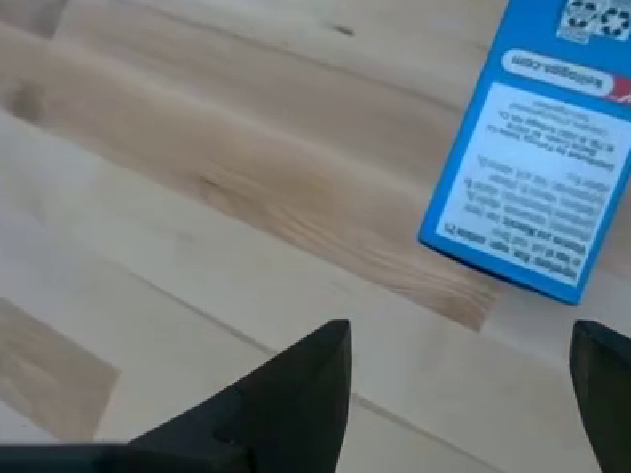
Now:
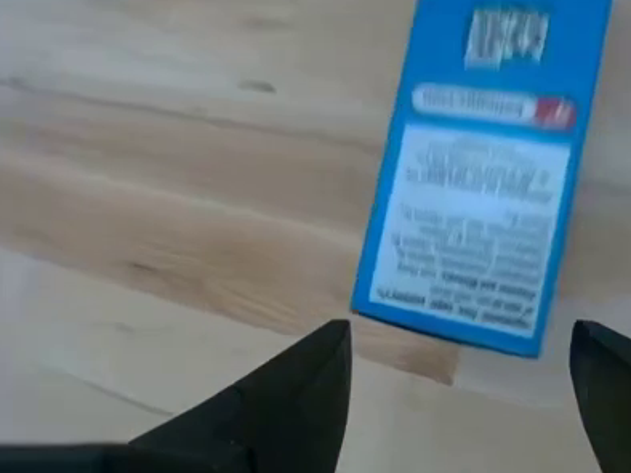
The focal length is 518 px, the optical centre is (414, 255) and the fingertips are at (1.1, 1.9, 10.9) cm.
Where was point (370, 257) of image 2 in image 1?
[442, 194]
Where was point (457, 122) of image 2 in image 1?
[540, 87]
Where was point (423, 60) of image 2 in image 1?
[518, 25]
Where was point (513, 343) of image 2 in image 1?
[558, 289]
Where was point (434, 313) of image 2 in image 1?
[492, 252]
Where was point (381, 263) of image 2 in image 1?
[452, 201]
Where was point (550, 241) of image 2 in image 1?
[605, 205]
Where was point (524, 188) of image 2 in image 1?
[591, 155]
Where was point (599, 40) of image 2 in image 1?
out of view
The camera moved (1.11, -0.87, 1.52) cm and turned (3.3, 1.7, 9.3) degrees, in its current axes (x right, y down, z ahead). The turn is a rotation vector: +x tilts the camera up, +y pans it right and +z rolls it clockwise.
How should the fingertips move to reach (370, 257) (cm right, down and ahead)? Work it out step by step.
Same point in image 1: (442, 194)
Lens distortion: small
Corrected for the turn = (442, 194) rotated by (-3.3, -1.7, -9.3) degrees = (419, 222)
Parallax in x = 419 − 370 = 49 px
Pixels from centre = 419 − 414 = 5 px
Depth = (focal length × move right − pixels from centre × move ahead) ÷ parallax = (518 × 1.11 − 5 × 1.52) ÷ 49 = (574.98 − 7.6) ÷ 49 = 567.38 ÷ 49 = 11.6 cm
Right of the camera = (x − centre x) × depth ÷ focal length = (370 − 414) × 11.6 ÷ 518 = -1.0 cm
Down from the camera = (y − centre y) × depth ÷ focal length = (257 − 255) × 11.6 ÷ 518 = 0.0 cm
Offset = (right, down, depth) − fingertips = (-1.0, 0.0, 11.6) − (1.1, 1.9, 10.9) = (-2.1, -1.9, 0.7) cm
Would the fingertips close on that exact spot? maybe
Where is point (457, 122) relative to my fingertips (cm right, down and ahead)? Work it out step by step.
Same point in image 1: (540, 87)
Lens distortion: small
Corrected for the turn = (540, 87) rotated by (-3.3, -1.7, -9.3) degrees = (496, 104)
Parallax in x = 496 − 457 = 39 px
Pixels from centre = 496 − 414 = 82 px
Depth = (focal length × move right − pixels from centre × move ahead) ÷ parallax = (518 × 1.11 − 82 × 1.52) ÷ 39 = (574.98 − 124.64) ÷ 39 = 450.34 ÷ 39 = 11.5 cm
Right of the camera = (x − centre x) × depth ÷ focal length = (457 − 414) × 11.5 ÷ 518 = 1.0 cm
Down from the camera = (y − centre y) × depth ÷ focal length = (122 − 255) × 11.5 ÷ 518 = -3.0 cm
Offset = (right, down, depth) − fingertips = (1.0, -3.0, 11.5) − (1.1, 1.9, 10.9) = (-0.1, -4.9, 0.6) cm
Would the fingertips close on that exact spot? no
